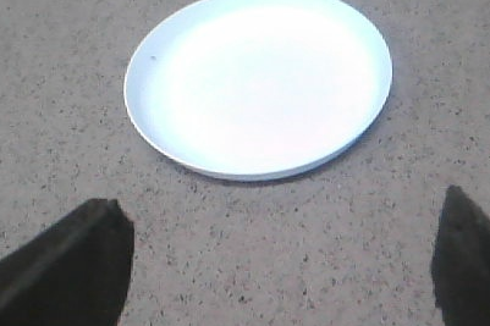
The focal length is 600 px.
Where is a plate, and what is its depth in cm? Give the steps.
Pixel: (257, 82)
Edge pixels: (125, 83), (390, 83)
Size in the image = 390 - 125 = 265 px
True size: about 18.2 cm
Distance from the camera = focal length * true size / size in the image = 600 * 18.2 / 265 = 41.2 cm
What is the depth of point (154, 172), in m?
0.383
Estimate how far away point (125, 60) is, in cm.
45.9
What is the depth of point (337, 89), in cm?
42.1
